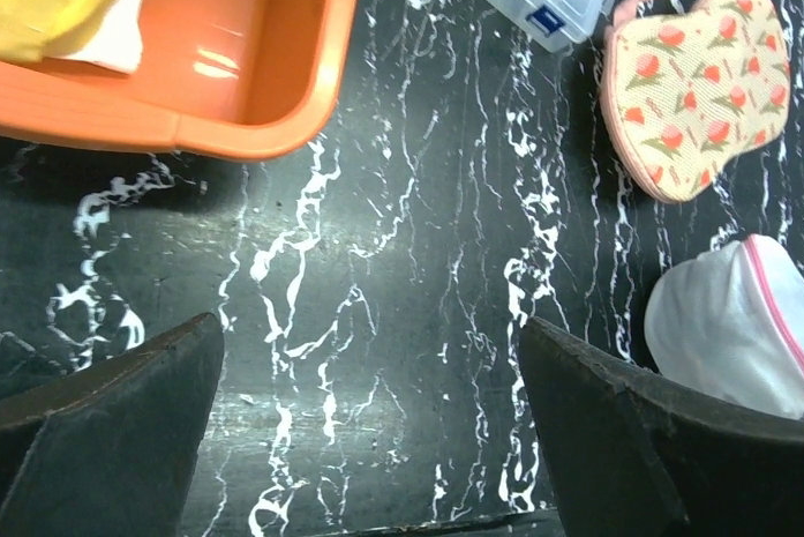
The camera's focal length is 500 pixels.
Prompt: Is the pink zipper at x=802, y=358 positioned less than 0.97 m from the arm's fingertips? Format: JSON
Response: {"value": true}

